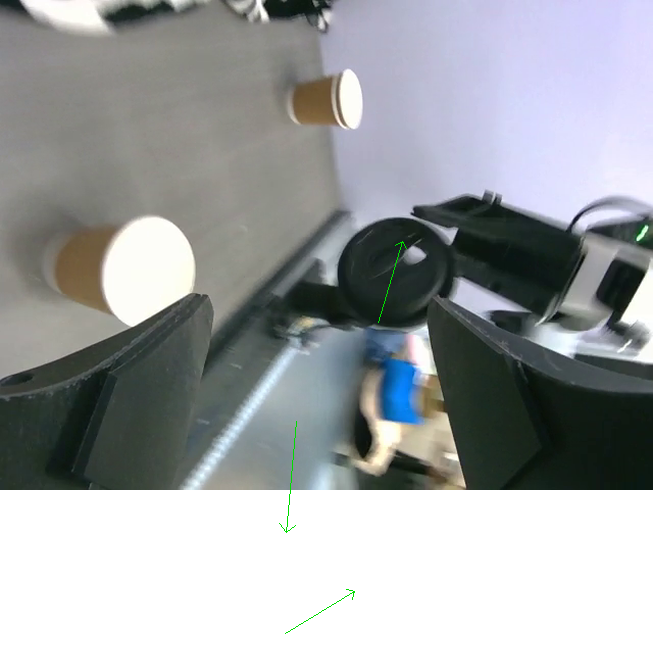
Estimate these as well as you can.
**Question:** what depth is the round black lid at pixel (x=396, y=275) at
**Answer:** Roughly 306 mm.

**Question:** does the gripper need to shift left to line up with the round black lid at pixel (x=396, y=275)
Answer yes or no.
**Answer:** No.

